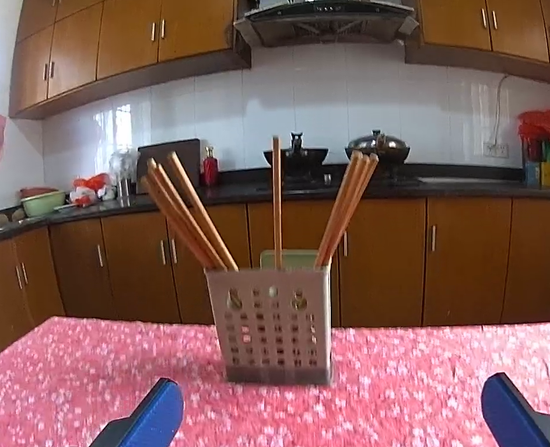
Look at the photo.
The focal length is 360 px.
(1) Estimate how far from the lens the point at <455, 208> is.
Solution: 143.1 cm
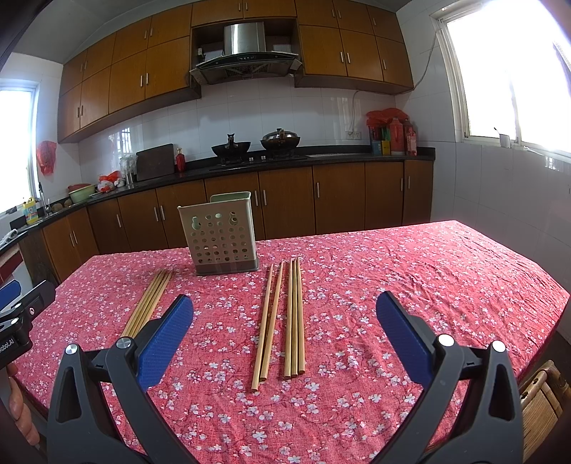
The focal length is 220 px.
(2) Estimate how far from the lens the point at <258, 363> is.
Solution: 22.0 cm
